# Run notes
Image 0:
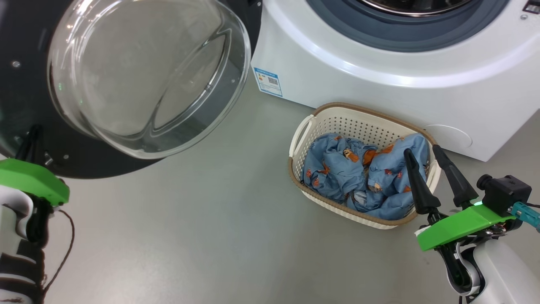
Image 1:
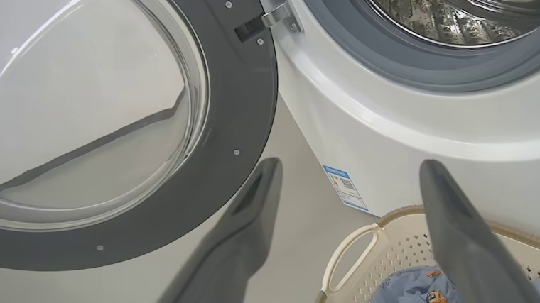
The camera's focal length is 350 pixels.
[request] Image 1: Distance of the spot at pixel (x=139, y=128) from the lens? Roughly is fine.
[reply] Close to 450 mm.
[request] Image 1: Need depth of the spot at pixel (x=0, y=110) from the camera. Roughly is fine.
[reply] 409 mm from the camera.
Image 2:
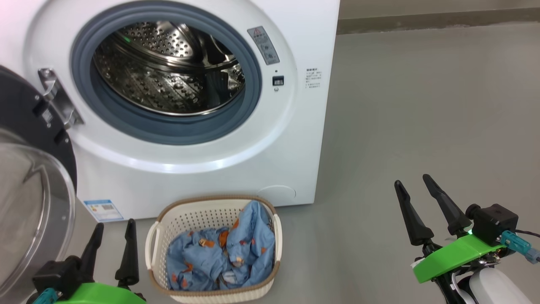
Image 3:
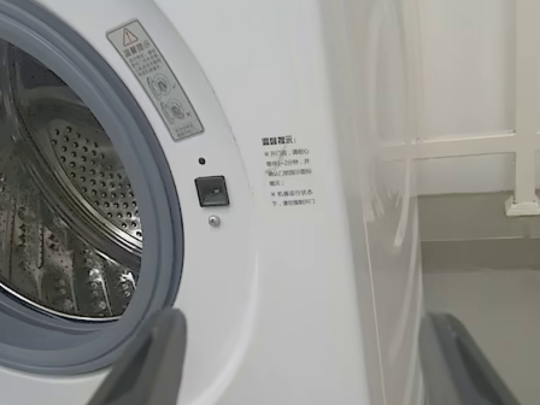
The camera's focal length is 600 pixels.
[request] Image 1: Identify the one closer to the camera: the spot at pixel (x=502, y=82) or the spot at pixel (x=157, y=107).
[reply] The spot at pixel (x=502, y=82) is closer.
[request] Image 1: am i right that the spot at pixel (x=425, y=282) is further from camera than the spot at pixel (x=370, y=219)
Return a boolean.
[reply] False
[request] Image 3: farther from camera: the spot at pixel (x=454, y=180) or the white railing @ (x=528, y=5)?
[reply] The spot at pixel (x=454, y=180) is further away.
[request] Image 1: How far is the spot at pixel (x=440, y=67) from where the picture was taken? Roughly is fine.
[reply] Looks like 347 mm.
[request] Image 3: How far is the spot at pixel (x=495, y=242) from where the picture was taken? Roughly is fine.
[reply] Roughly 1180 mm.
